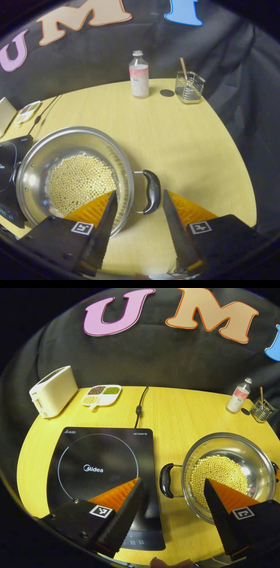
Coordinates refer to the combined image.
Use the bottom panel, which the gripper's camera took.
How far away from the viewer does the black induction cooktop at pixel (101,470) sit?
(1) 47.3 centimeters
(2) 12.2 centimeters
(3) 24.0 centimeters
(3) 24.0 centimeters
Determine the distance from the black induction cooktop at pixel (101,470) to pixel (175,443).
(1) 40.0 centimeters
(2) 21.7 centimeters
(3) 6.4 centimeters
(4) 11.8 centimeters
(2) 21.7 centimeters
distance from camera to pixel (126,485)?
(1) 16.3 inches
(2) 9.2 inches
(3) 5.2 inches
(3) 5.2 inches
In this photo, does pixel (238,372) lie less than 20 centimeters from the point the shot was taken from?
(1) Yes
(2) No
(2) No
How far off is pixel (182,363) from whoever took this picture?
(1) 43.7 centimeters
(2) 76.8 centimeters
(1) 43.7 centimeters
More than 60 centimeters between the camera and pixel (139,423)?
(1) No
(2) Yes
(1) No
